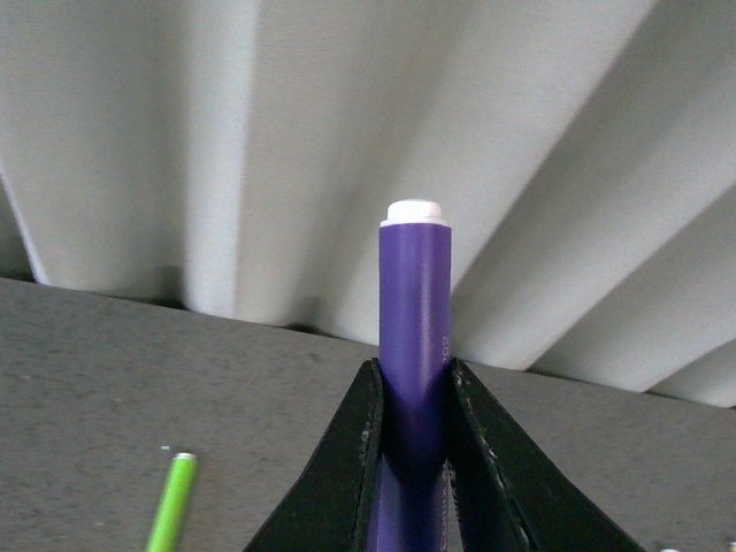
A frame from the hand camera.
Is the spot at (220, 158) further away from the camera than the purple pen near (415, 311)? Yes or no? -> yes
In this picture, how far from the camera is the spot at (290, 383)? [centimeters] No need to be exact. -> 43cm
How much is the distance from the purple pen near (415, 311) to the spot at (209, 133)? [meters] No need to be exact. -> 0.25m
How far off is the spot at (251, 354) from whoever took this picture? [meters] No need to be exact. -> 0.43m
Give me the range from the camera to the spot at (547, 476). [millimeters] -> 66mm
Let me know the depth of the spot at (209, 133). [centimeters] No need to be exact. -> 29cm
